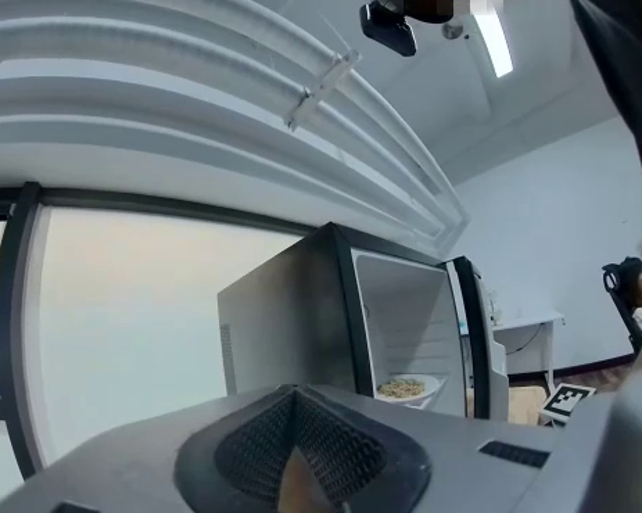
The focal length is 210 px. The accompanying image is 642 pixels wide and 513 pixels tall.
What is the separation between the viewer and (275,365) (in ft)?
0.754

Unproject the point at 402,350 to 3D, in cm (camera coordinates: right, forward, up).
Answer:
(21.5, 49.4, -23.3)

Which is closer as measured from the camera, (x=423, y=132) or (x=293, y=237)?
(x=293, y=237)

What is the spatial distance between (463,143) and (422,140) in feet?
1.763

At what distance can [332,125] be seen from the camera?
0.939m

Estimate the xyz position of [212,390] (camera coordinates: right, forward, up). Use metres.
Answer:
(-0.448, 0.701, -0.564)

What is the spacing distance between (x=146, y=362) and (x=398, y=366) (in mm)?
885

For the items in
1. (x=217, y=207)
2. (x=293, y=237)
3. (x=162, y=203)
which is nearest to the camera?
(x=162, y=203)

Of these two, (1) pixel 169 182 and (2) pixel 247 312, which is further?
(1) pixel 169 182

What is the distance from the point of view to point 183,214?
0.884 metres

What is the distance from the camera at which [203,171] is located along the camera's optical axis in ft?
2.491

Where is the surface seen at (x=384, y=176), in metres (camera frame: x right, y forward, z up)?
(0.437, 1.407, 0.544)

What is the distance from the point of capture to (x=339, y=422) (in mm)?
70

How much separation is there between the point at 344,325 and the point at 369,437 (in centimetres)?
11.1

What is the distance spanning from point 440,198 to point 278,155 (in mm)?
1660

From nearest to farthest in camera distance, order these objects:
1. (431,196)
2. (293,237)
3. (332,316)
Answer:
(332,316)
(293,237)
(431,196)

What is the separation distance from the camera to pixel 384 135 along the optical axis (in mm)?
1111

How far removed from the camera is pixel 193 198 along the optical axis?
0.897 m

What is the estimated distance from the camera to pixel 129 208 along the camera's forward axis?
71.6 centimetres

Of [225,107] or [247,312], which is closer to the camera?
[247,312]

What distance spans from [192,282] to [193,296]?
6.5 cm

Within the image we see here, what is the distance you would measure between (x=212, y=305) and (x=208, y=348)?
0.196 m

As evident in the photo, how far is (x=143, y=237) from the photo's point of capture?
0.734 meters
